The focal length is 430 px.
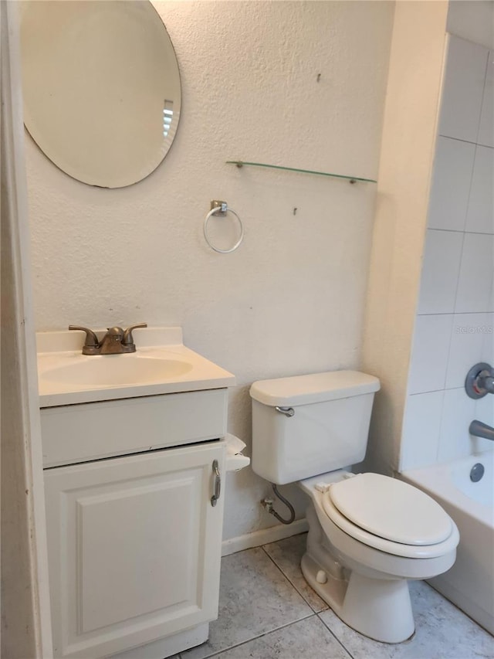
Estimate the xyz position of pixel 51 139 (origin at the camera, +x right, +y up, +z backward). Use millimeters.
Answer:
(-529, 513, -1168)

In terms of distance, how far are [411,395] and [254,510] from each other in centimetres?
76

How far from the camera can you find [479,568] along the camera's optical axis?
56.0 inches

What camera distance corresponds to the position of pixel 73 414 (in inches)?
37.4

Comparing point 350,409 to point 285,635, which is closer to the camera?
point 285,635

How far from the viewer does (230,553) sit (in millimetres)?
1685

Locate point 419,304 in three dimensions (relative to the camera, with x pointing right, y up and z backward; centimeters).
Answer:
(64, 9, -161)

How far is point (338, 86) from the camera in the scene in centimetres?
156

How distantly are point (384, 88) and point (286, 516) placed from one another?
174 centimetres

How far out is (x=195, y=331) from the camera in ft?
4.82

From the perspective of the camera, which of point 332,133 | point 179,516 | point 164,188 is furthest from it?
point 332,133

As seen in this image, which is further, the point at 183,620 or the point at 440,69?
the point at 440,69

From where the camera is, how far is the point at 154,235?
1347 mm

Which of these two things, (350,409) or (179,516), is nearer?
(179,516)

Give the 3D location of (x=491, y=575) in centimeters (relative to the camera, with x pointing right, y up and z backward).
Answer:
(78, -79, -139)

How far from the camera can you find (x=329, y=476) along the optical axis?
161cm

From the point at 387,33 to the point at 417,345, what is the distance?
46.2 inches

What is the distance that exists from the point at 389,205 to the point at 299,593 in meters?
1.46

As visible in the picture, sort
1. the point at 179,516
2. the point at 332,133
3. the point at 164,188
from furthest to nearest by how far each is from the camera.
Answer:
the point at 332,133
the point at 164,188
the point at 179,516

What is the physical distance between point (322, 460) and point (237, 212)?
3.05ft

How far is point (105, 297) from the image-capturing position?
4.30 ft

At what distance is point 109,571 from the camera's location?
1064mm

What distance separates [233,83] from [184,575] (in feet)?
4.83
